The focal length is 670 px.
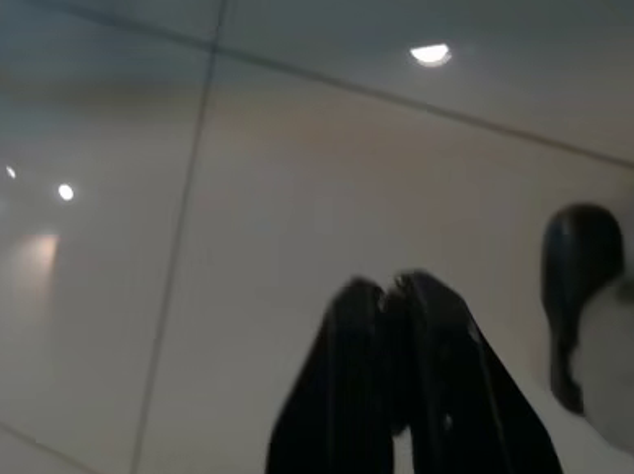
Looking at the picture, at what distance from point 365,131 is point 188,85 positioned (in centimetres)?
20.9

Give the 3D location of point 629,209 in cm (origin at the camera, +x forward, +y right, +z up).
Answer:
(59.0, 28.1, 2.5)

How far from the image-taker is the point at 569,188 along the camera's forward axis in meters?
0.60

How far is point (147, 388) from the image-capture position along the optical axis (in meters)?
0.78

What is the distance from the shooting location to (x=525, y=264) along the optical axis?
0.63 m

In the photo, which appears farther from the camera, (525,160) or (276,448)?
(525,160)

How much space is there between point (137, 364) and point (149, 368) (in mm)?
16

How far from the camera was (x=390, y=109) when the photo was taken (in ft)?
2.08

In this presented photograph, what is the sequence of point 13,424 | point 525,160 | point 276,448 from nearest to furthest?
point 276,448, point 525,160, point 13,424

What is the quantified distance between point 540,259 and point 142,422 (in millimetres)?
490

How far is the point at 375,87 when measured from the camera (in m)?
0.64

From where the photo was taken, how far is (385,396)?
78mm

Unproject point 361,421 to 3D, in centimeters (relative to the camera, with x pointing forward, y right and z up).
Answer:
(7.4, 0.5, -2.0)

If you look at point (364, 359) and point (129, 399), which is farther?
point (129, 399)

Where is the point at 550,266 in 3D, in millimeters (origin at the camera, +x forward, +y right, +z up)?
(572, 201, -25)

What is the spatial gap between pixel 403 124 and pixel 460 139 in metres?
0.06

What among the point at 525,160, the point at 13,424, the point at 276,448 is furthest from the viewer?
the point at 13,424

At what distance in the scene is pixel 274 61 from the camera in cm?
66.9

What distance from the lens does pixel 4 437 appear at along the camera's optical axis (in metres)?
0.86

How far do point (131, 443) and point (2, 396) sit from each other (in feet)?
0.62

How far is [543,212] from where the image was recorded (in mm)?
614

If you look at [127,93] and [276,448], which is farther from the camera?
[127,93]
